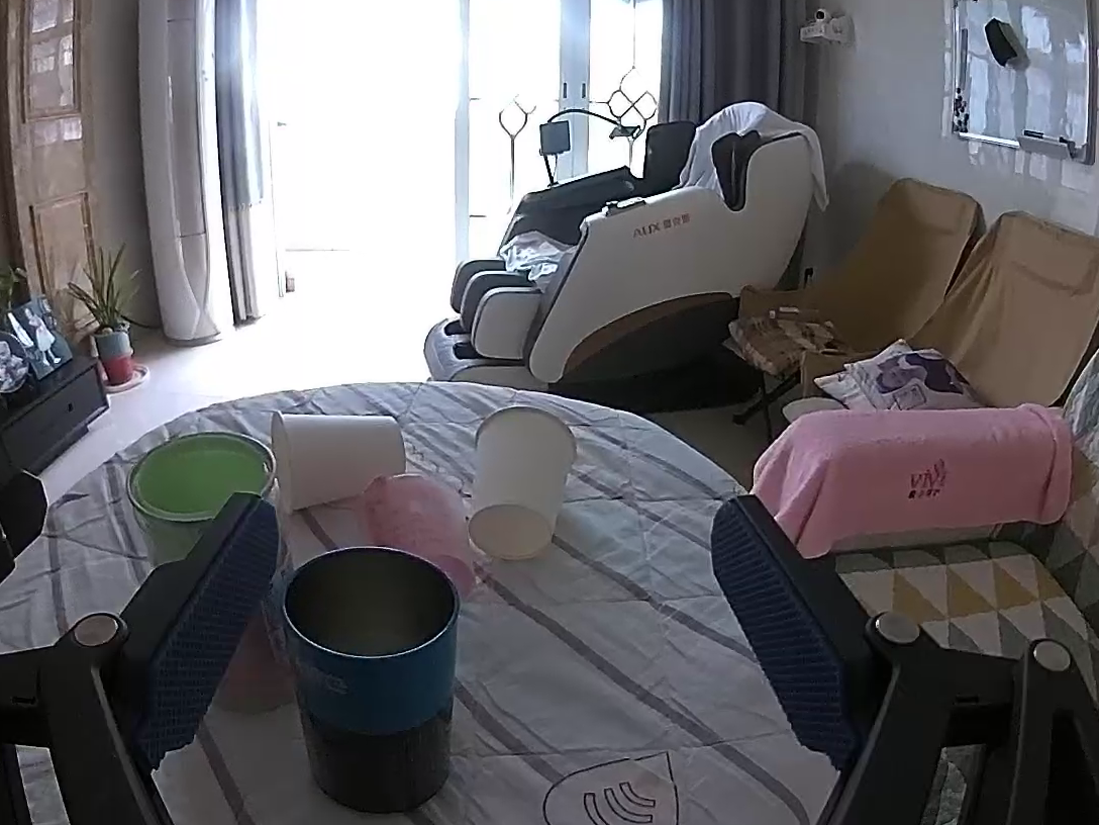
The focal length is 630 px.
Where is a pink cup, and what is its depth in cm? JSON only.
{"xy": [418, 520], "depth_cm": 34.3}
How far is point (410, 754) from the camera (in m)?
0.204
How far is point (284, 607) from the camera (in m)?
0.200
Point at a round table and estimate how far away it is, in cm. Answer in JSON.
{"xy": [604, 807], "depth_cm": 21.7}
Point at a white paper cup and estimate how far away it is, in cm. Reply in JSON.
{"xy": [335, 459], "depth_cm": 42.8}
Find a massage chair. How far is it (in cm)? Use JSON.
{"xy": [633, 273], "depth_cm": 182.6}
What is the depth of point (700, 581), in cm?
36.0
